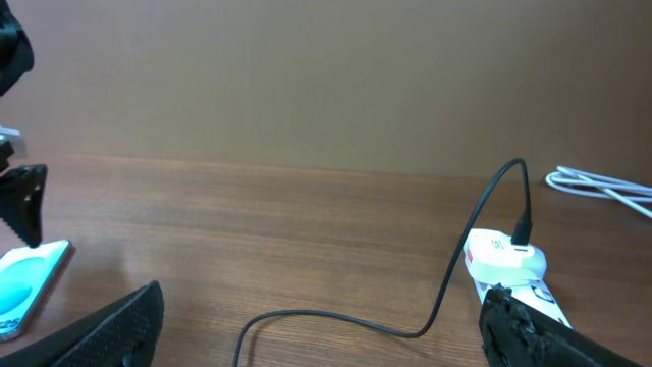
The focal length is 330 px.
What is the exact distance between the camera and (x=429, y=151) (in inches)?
23.36

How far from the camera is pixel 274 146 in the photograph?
629 millimetres

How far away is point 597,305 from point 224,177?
1.780 ft

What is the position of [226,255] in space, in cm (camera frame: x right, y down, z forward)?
(-11.6, 8.8, 39.9)

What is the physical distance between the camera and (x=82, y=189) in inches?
21.70

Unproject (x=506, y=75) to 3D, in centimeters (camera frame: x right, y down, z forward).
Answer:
(29.2, -16.9, 52.1)

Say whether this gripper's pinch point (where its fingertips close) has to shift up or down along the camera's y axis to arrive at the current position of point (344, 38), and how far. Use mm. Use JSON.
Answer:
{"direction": "up", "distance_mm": 266}

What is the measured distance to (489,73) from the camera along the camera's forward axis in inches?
20.59

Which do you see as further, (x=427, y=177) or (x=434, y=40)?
(x=427, y=177)

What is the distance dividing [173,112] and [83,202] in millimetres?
219

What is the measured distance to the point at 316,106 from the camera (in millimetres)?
584

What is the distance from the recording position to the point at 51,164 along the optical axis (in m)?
0.644

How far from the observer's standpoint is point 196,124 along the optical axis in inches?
24.86

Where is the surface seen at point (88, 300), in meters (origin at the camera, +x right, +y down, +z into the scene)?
(-0.238, 0.119, 0.331)

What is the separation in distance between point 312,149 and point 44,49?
20.79 inches

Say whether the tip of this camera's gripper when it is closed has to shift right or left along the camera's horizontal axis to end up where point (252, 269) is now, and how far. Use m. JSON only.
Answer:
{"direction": "left", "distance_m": 0.081}

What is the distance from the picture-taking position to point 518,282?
315 mm

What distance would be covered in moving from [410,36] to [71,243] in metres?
0.558

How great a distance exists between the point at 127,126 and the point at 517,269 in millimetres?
694

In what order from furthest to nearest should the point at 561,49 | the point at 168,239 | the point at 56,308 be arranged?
1. the point at 561,49
2. the point at 168,239
3. the point at 56,308

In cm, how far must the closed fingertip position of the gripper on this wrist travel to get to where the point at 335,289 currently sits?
26.7

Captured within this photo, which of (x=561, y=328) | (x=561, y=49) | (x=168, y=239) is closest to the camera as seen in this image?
(x=561, y=328)

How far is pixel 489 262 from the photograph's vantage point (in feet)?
1.034

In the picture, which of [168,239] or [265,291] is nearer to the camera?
[265,291]

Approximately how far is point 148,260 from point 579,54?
666mm

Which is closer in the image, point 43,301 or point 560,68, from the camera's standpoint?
point 43,301

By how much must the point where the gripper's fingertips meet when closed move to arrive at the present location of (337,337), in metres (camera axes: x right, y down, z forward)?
(0.013, 0.105, 0.201)
